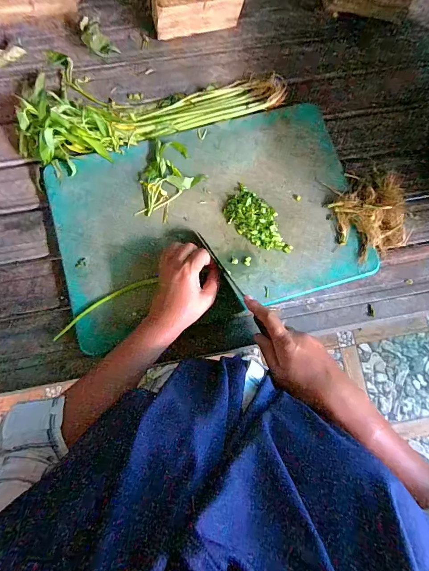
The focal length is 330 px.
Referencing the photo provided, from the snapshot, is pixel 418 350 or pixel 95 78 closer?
pixel 95 78

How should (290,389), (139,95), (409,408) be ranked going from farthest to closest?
(409,408) → (139,95) → (290,389)

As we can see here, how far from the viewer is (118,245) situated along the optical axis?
0.48 metres

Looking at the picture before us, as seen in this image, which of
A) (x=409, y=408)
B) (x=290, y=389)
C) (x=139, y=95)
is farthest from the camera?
(x=409, y=408)

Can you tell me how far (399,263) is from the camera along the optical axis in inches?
19.94

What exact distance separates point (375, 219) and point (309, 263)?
4.65 inches

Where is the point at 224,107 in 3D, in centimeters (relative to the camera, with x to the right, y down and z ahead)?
(1.7, -28.8, 53.4)

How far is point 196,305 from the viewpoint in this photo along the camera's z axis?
428mm

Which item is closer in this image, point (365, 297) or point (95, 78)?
point (365, 297)

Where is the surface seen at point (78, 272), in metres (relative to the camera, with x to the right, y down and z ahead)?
(-0.195, -0.018, 0.473)

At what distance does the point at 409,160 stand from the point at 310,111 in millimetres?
174

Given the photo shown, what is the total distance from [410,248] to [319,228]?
0.15 m

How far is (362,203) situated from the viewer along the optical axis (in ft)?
1.62

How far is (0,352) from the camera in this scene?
473 mm

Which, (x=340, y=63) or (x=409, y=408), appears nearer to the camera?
(x=340, y=63)

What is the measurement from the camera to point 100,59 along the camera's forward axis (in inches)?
21.95

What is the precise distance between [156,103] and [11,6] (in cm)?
28.3

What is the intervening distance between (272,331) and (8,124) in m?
0.52

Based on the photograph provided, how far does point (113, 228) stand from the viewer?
487 mm

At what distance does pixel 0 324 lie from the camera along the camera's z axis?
480 mm

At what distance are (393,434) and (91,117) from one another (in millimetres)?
573

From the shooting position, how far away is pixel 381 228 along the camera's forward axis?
497mm

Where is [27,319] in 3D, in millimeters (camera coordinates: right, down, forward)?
(-271, 49, 481)
